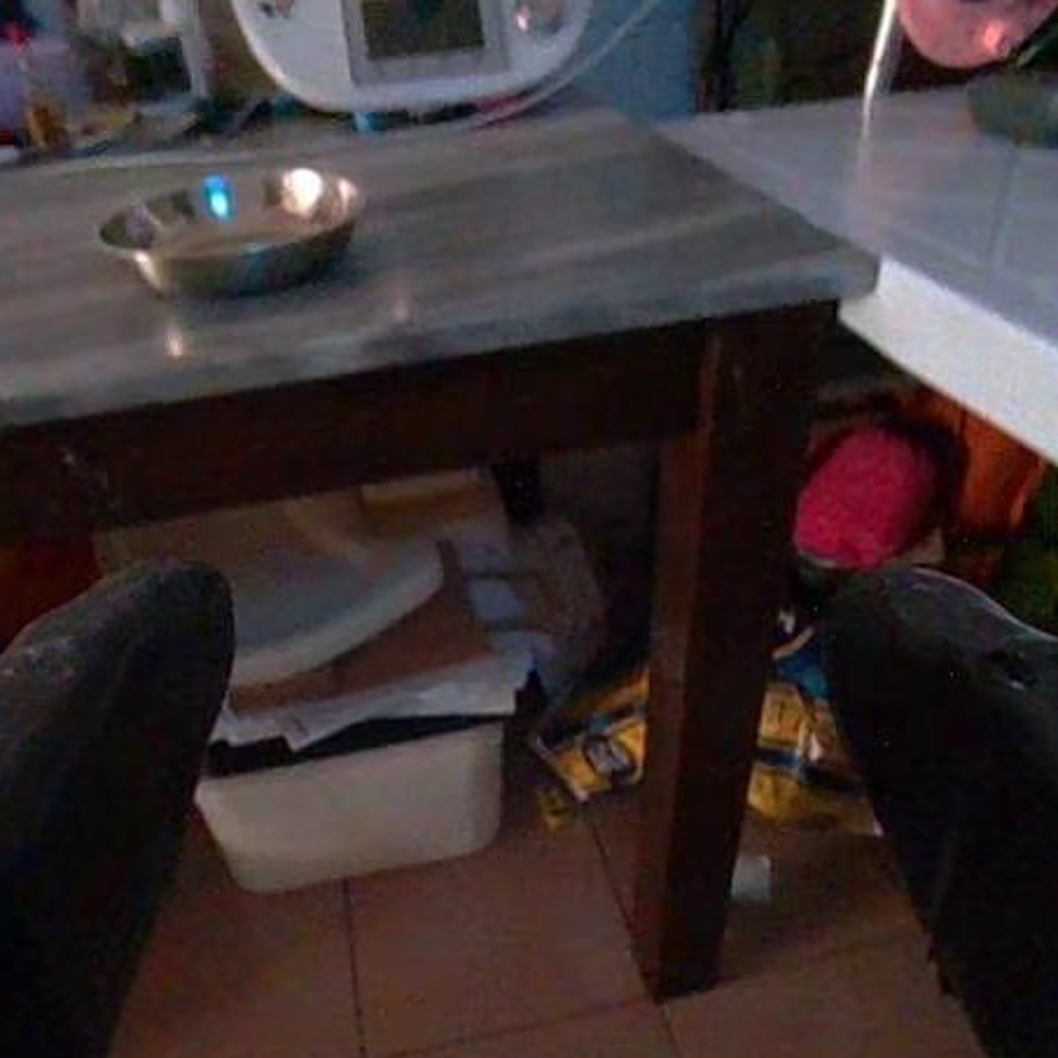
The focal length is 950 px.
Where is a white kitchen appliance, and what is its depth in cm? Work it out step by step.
Pixel: (351, 57)
Edge pixels: (255, 56), (568, 56)
Size in pixels = 568 - 255 = 313 px
Actual size ~ 23.5 cm
Depth = focal length * actual size / size in pixels = 950 * 23.5 / 313 = 71.3 cm
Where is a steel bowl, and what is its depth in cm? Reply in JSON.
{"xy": [272, 251], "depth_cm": 43.3}
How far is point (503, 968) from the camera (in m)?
0.90
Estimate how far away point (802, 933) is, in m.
0.91
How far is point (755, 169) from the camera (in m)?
0.58
